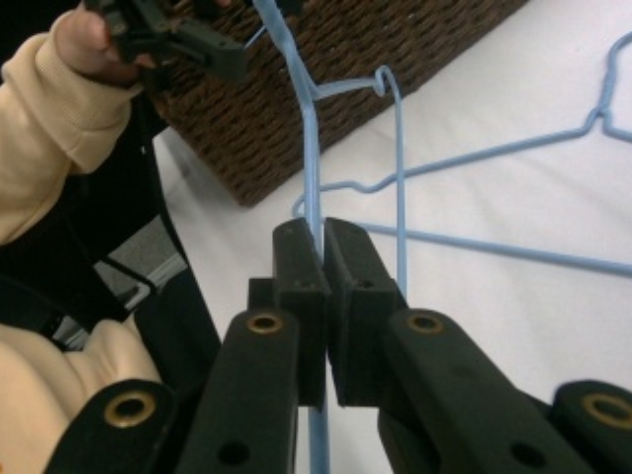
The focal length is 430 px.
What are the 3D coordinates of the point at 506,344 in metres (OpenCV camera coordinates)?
(0.102, 0.058, 0.241)

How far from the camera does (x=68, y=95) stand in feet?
1.031

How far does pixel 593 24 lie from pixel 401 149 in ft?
0.554

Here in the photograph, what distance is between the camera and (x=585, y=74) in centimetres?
32.4

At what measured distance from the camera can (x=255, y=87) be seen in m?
0.335

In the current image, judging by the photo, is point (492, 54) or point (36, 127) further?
point (492, 54)

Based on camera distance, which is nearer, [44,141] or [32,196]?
[44,141]

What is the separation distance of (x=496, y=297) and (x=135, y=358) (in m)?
0.315

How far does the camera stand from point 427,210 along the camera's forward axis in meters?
0.313

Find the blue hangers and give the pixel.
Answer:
(490,155)

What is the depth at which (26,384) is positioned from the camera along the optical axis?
0.313 m

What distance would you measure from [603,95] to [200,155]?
0.291 meters

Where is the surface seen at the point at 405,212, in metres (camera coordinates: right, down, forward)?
(0.065, -0.018, 0.321)

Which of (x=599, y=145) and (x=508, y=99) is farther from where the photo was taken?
(x=508, y=99)

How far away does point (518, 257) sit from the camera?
266 mm

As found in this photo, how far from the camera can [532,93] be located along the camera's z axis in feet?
1.097

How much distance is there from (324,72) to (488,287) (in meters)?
0.209

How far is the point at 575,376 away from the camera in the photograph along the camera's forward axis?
22.0 centimetres
